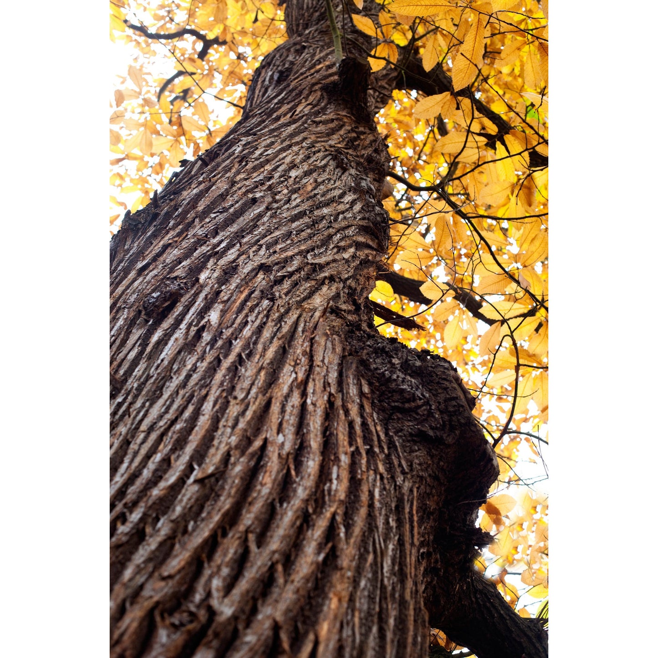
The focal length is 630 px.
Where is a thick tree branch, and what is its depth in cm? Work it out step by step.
Position in the image: (420, 298)
Edges: (377, 276), (494, 321)
Apparent size = sqrt((494 - 377)^2 + (321 - 276)^2) = 125 px
Actual size ≈ 42.0 cm
Depth = focal length * actual size / apparent size = 630 * 42.0 / 125 = 211.7 cm
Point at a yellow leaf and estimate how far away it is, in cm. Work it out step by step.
Position in the image: (469, 55)
Edges: (457, 91), (482, 16)
Apparent size = sqrt((482 - 457)^2 + (91 - 16)^2) = 79 px
Actual size ≈ 15.6 cm
Depth = focal length * actual size / apparent size = 630 * 15.6 / 79 = 124.4 cm
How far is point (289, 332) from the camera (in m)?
1.066
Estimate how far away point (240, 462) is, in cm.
91.8
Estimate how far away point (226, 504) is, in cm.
88.3
